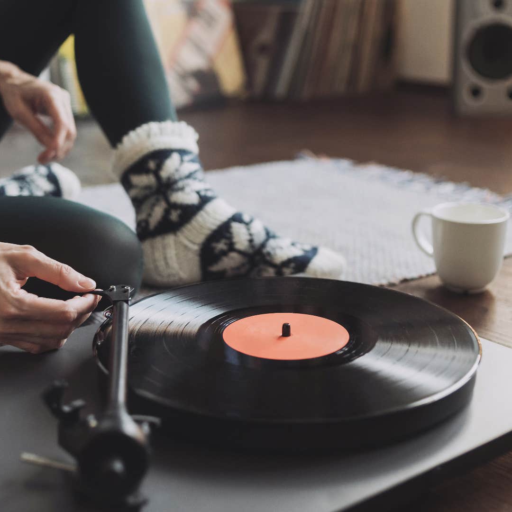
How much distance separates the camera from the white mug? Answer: 4.1 ft.
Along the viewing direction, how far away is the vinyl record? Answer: 3.0 ft.
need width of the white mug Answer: 0.3 ft.
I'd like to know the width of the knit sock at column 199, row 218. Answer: 0.4 ft.
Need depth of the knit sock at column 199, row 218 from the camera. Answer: 4.3 ft.
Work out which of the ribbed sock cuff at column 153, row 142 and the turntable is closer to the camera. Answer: The turntable.
